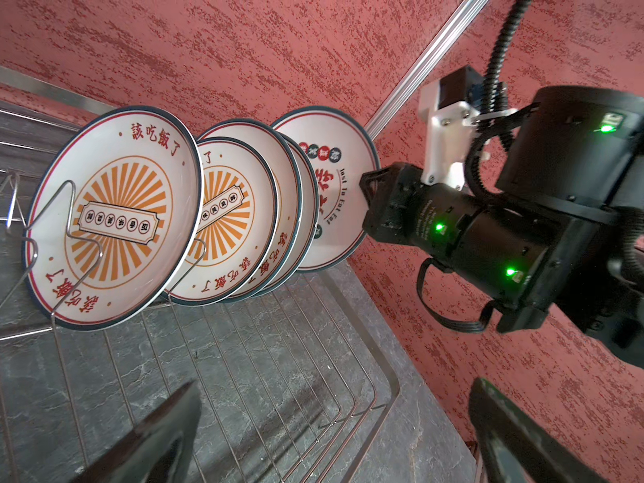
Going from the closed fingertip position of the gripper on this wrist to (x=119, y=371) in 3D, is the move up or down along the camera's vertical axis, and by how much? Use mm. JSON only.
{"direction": "down", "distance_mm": 59}

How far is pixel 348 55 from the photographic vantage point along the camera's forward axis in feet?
1.93

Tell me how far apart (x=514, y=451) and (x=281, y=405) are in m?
0.31

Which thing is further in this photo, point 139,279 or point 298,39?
point 298,39

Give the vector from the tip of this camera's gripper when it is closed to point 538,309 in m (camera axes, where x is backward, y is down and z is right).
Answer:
(-0.070, -0.010, 0.133)

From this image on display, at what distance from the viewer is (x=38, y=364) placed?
22.2 centimetres

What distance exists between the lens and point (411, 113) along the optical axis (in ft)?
2.42

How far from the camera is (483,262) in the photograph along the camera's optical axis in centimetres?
17.1

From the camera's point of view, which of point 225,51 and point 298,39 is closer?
point 225,51

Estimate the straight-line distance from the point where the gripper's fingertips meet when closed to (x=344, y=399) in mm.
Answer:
355

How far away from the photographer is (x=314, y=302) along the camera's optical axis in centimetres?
51.4

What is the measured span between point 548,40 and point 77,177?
0.86 metres

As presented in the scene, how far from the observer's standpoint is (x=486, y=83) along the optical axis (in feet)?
0.63

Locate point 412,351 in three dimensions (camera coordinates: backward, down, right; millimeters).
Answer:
(-692, 266, 236)

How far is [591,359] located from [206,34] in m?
0.86

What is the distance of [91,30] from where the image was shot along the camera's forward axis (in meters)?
0.37

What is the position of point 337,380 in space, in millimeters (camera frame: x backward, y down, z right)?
(-421, 202, 26)

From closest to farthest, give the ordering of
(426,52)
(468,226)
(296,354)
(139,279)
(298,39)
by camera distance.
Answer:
1. (468,226)
2. (139,279)
3. (296,354)
4. (298,39)
5. (426,52)

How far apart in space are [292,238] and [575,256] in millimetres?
222

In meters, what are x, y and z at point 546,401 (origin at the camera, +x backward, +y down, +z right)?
(-0.527, 0.302, 0.454)

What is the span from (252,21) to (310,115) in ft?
0.77

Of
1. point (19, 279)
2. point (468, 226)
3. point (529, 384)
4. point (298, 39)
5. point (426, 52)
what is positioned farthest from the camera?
point (426, 52)

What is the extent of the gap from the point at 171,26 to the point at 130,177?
0.29 m

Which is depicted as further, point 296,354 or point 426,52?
point 426,52

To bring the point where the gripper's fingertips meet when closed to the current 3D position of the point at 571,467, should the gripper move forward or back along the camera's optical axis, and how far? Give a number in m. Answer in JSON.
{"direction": "back", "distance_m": 0.037}

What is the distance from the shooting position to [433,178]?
0.759ft

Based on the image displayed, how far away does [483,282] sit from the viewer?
17.2 centimetres
